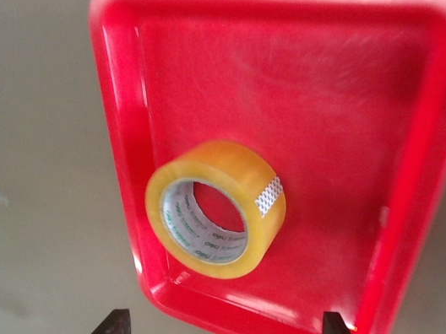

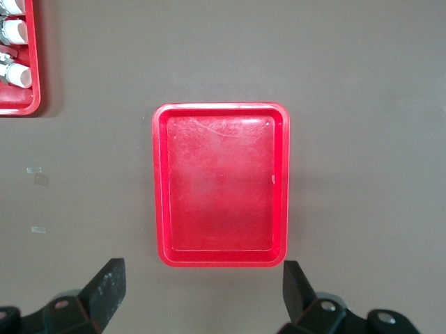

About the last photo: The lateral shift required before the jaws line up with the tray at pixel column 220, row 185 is 0.004 m right.
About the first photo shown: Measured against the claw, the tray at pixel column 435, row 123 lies right.
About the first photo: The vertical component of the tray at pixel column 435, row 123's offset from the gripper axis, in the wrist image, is 0.102 m up.
